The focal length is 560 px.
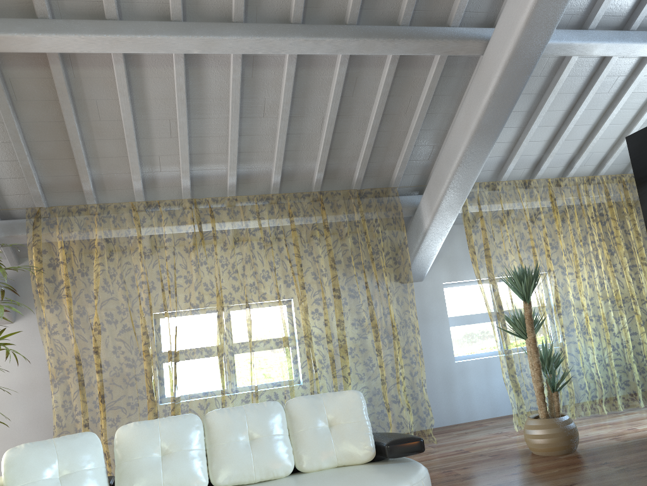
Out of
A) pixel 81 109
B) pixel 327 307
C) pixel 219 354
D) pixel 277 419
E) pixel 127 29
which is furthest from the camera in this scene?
pixel 219 354

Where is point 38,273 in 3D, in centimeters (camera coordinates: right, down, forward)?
(-814, 86, 1603)

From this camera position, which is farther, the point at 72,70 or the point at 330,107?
the point at 330,107

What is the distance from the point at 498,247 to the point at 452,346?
6.17 metres

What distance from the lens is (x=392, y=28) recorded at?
4.27 meters

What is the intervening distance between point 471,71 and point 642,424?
358 cm

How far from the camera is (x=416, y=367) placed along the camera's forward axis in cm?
1085

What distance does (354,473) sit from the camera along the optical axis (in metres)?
3.02

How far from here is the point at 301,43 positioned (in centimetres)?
404

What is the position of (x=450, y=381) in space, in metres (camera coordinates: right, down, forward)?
(1.45, 1.59, 6.43)

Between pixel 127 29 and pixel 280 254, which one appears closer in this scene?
pixel 127 29

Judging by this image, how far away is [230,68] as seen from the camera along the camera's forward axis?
14.4ft

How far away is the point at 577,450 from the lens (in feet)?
14.8

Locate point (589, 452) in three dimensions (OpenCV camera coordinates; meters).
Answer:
(2.09, 1.64, 4.40)

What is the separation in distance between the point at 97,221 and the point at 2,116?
6.99m

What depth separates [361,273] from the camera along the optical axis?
11.4 metres

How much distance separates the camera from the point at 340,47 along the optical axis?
414 centimetres

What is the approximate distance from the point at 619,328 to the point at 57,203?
11.3 metres

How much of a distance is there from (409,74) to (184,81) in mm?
1891

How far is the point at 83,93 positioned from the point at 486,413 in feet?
17.4

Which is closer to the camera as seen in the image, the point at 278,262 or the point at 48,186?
the point at 48,186

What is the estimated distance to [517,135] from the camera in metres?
5.75

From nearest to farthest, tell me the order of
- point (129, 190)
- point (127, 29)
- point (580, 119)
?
1. point (127, 29)
2. point (129, 190)
3. point (580, 119)
